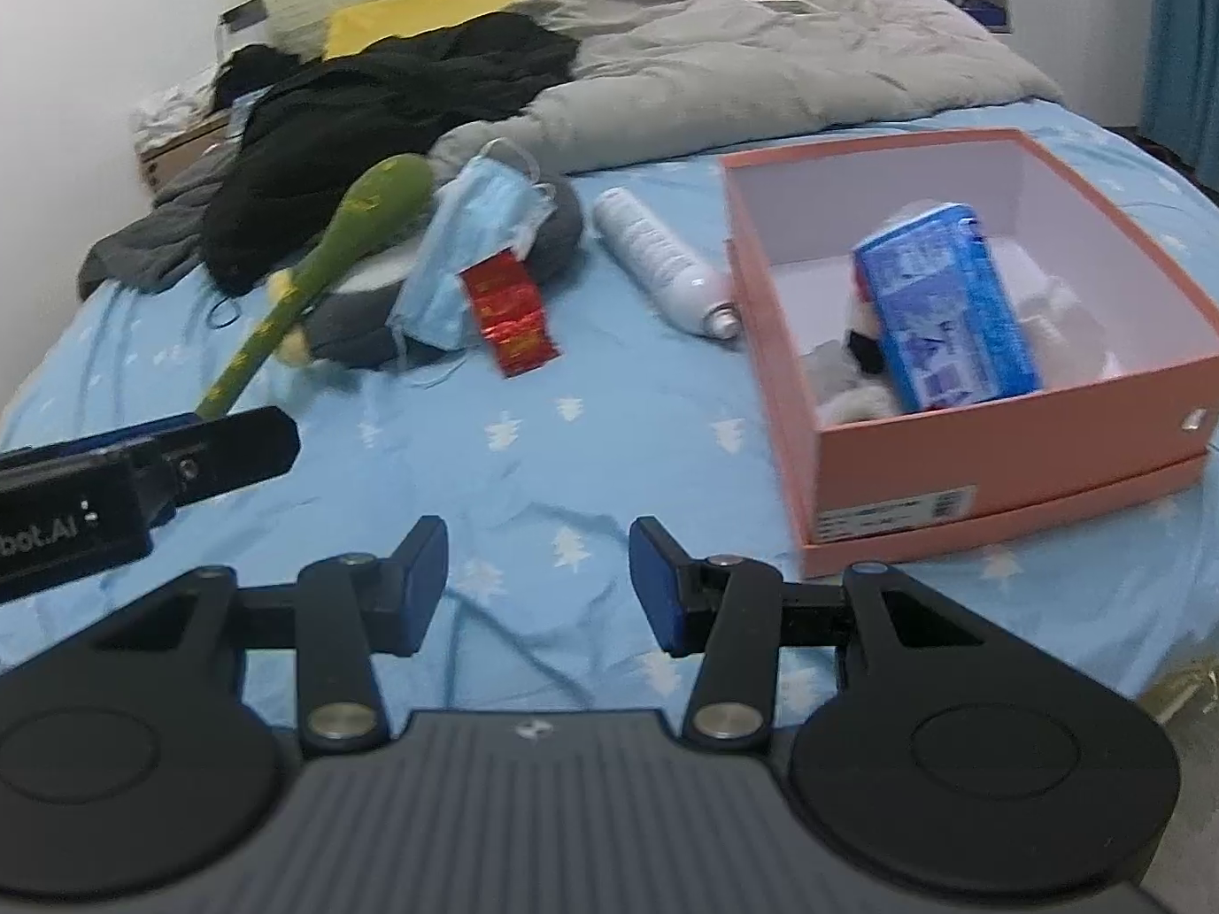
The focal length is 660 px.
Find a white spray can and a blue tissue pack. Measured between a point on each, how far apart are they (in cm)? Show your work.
White spray can: at (686, 288), depth: about 52.6 cm
Blue tissue pack: at (952, 341), depth: about 35.8 cm
Difference in the image plane: about 15.0 cm
Depth difference = 52.6 - 35.8 = 16.8 cm
Straight-line distance = sqrt(difference in the image plane^2 + depth difference^2) = sqrt(15.0^2 + 16.8^2) = 22.5 cm
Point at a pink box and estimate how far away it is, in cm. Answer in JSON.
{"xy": [1006, 468], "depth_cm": 27.9}
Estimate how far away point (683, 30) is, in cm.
98.8
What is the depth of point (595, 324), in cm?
58.8
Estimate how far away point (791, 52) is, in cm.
86.6
